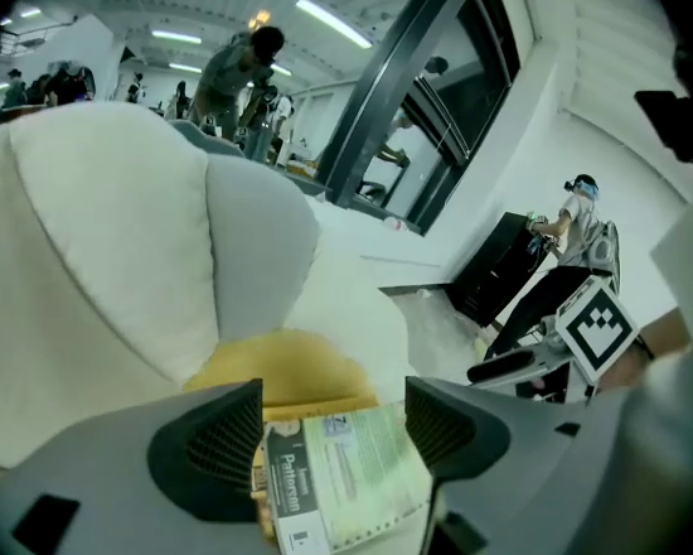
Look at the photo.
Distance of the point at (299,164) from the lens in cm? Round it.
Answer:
381 cm
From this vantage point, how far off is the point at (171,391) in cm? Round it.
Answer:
18 cm
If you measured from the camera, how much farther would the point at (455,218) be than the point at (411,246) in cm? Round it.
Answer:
20 cm
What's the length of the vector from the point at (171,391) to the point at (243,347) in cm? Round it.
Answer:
14 cm
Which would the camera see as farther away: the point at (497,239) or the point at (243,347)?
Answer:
The point at (497,239)
